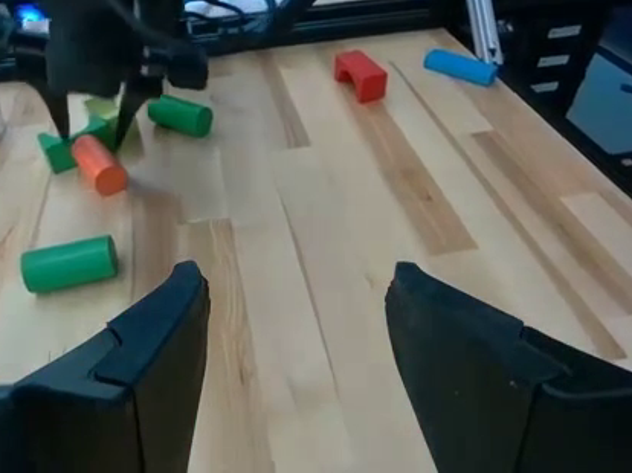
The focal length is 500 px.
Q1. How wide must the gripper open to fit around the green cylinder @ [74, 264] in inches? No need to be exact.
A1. 1

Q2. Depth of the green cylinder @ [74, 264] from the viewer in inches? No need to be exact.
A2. 13

